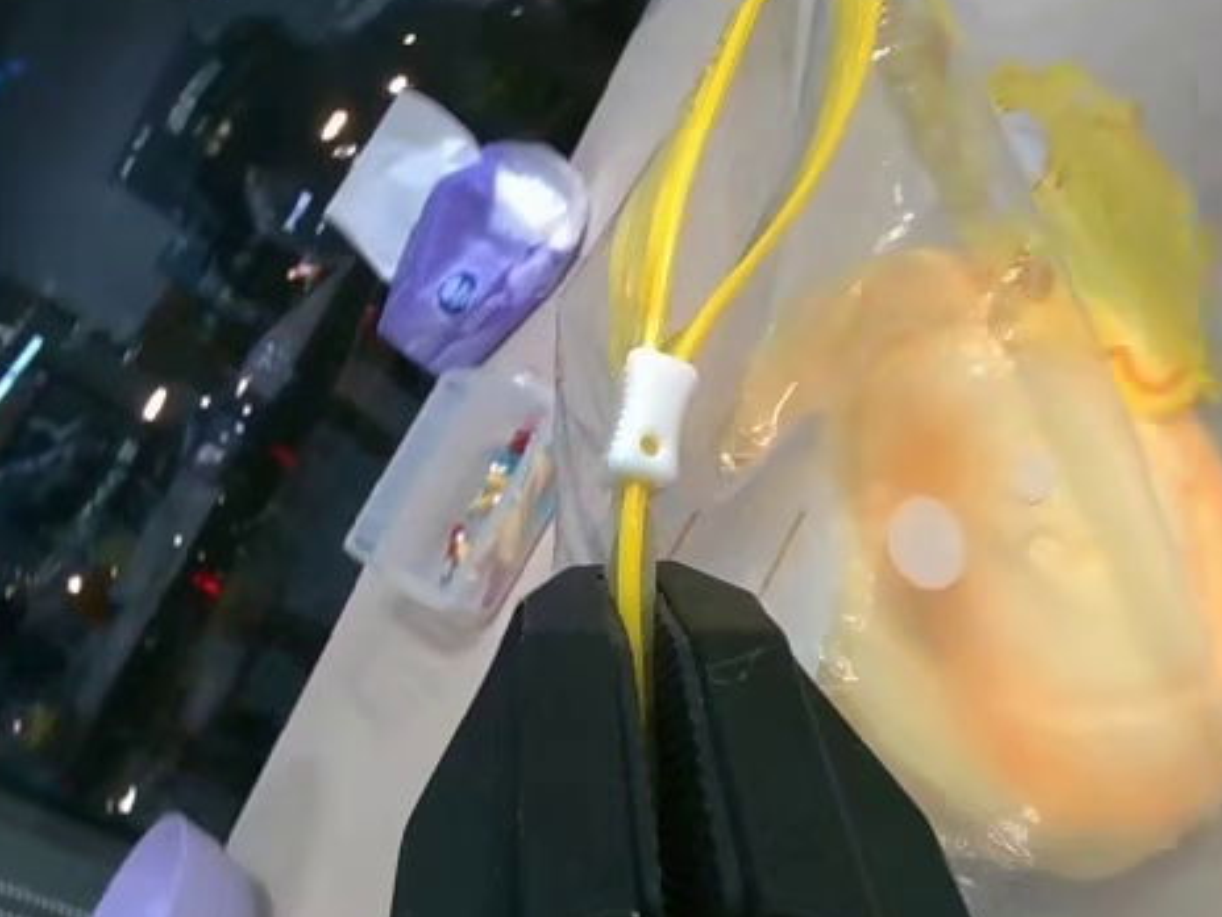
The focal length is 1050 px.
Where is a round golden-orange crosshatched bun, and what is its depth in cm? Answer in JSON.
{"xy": [1046, 646], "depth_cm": 13.7}
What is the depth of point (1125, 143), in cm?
16.9
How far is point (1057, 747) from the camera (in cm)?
13.6
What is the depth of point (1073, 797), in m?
0.137
